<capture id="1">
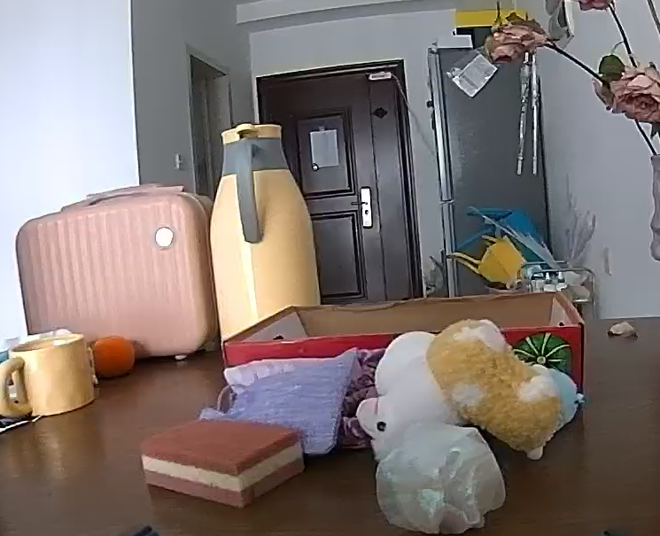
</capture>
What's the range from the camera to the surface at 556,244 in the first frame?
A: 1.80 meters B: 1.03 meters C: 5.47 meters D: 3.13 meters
D
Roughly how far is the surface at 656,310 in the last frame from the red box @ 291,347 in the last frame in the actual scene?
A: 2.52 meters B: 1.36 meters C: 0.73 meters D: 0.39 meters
B
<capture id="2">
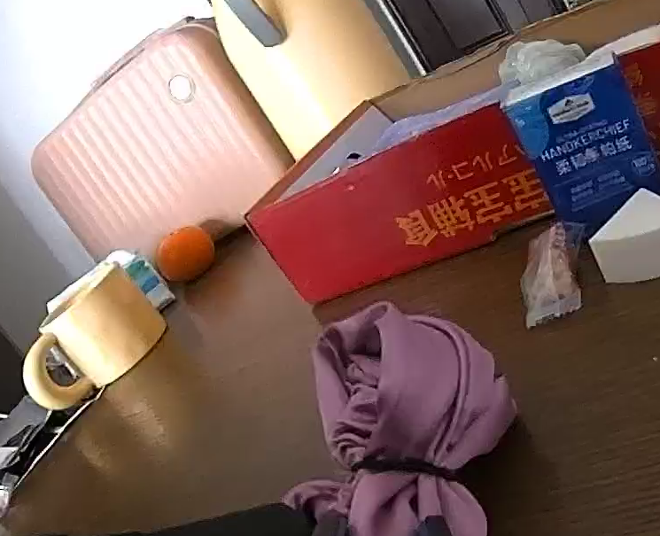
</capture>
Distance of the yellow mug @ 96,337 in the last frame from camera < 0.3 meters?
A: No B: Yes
A
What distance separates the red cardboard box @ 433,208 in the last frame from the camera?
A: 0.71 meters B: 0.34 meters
B
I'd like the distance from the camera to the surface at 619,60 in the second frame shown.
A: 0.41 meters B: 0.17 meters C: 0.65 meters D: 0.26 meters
D
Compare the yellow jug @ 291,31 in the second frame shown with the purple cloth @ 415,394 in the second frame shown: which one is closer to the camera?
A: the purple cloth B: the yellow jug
A
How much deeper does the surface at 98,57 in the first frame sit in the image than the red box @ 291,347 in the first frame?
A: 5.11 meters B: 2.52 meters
B
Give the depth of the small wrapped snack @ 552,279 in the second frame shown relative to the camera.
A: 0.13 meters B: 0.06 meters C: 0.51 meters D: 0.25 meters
D
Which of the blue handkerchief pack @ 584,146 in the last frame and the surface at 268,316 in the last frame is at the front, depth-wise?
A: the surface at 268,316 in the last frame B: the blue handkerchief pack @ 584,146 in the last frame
B
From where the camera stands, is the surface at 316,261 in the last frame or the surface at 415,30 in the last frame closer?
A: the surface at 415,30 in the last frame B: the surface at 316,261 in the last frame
B
